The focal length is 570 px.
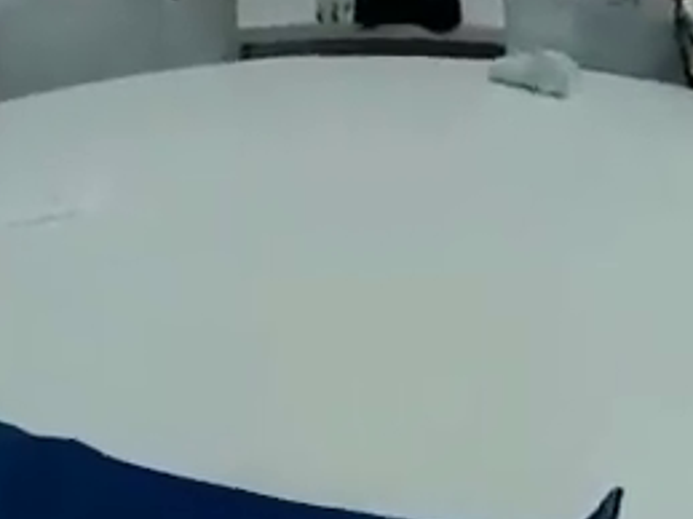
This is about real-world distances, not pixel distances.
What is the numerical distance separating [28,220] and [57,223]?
0.111ft

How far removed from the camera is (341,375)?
0.723 feet

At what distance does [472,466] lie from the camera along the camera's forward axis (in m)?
0.177

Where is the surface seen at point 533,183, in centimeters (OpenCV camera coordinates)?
(14.0, -6.1, 41.1)

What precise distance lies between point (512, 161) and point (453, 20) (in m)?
1.602

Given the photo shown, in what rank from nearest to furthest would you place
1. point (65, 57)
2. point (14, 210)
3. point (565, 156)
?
point (14, 210) → point (565, 156) → point (65, 57)

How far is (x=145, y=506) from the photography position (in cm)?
16.3

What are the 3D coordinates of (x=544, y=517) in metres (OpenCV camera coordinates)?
(0.062, 0.080, 0.156)

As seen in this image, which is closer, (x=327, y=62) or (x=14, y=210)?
(x=14, y=210)

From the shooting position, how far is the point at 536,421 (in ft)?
0.637

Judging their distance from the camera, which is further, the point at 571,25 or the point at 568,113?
the point at 571,25

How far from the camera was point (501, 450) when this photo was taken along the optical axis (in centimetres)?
18.3

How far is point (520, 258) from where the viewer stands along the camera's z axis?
1.001 ft

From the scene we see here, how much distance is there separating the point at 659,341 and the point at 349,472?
16.3cm

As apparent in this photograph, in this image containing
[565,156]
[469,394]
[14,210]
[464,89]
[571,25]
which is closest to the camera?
[469,394]

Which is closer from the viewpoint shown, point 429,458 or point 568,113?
point 429,458

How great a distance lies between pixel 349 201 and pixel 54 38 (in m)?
1.253

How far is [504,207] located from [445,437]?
21.4 cm

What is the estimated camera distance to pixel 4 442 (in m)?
0.186

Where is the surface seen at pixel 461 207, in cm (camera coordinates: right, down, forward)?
(7.4, -3.5, 36.3)

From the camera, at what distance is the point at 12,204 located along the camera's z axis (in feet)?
1.340

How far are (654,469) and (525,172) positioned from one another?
0.974ft

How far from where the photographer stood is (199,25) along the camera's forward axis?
7.608 feet
